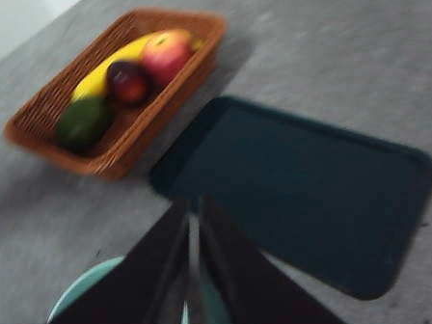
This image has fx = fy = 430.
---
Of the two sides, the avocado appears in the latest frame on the left.
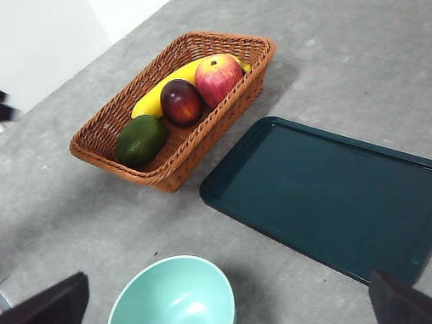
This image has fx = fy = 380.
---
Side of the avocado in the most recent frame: left.
